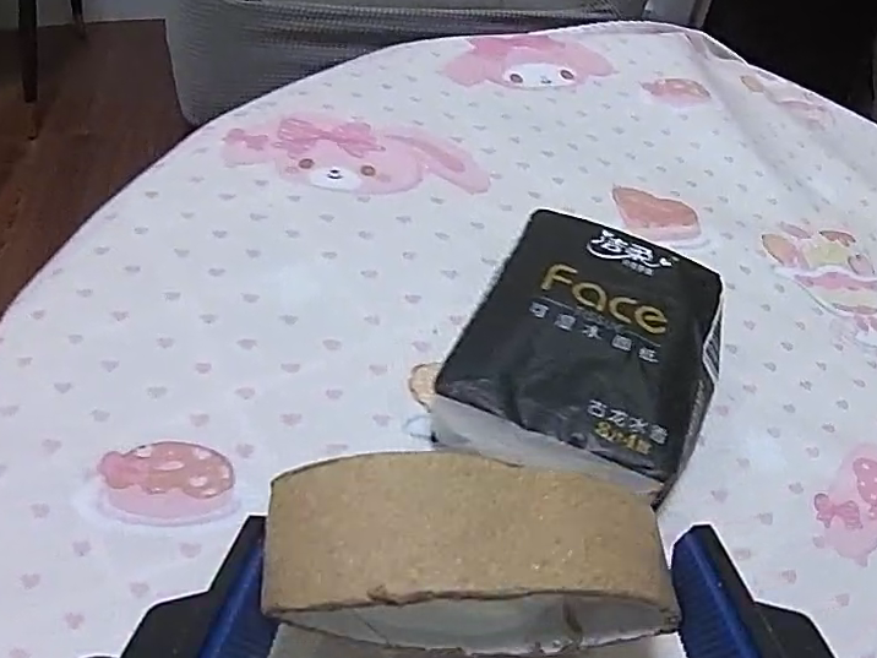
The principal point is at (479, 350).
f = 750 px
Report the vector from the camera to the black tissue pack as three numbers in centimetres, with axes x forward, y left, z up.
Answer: (16.3, -2.4, -0.1)
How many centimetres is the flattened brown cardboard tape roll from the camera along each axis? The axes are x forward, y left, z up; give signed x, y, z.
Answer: (10.0, 0.2, -2.7)
